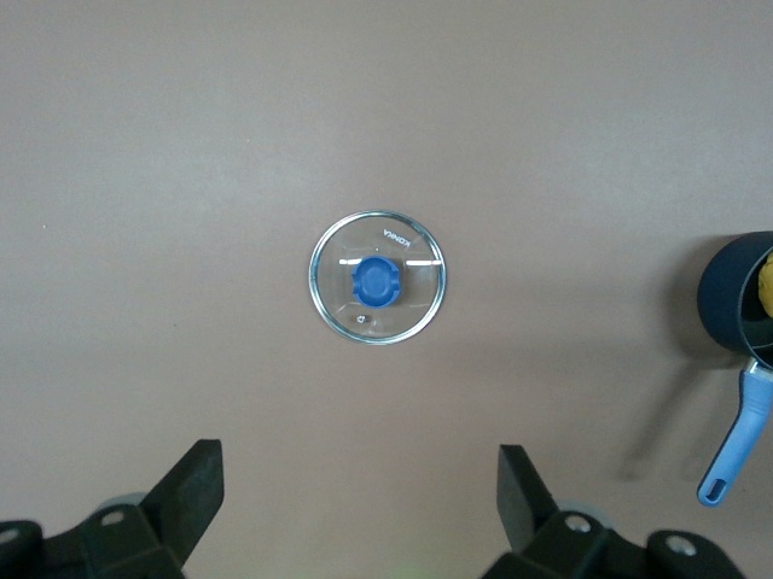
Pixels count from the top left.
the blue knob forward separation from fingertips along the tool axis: 38.5 cm
